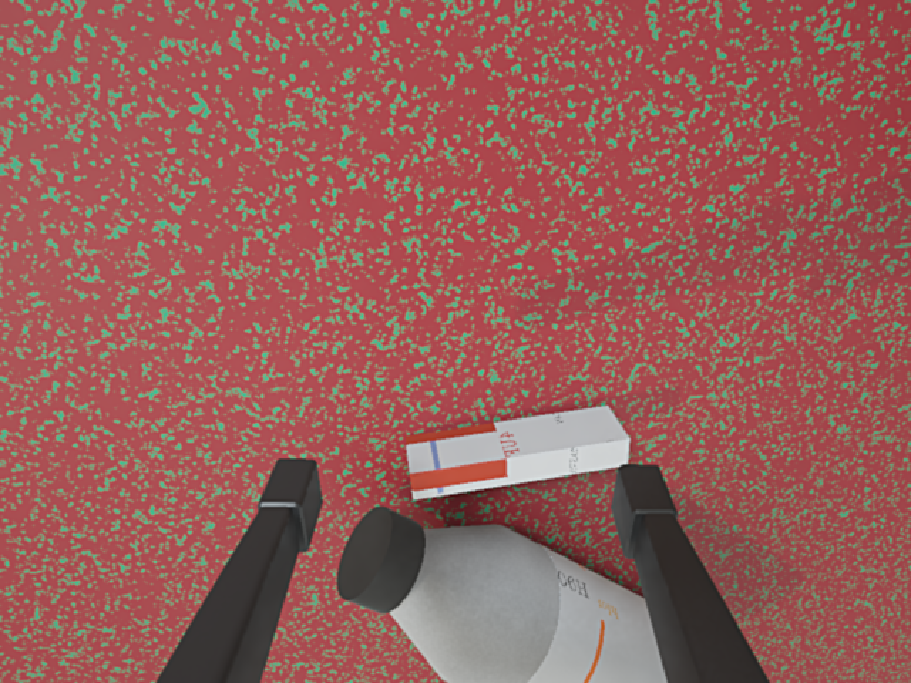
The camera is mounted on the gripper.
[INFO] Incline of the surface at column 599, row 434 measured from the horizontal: 90°
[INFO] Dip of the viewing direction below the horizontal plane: 61°
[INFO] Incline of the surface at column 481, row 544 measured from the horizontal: 85°
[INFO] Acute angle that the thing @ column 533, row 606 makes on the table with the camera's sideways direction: 39°
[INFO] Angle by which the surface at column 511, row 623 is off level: 41°
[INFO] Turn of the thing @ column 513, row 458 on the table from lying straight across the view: 4°
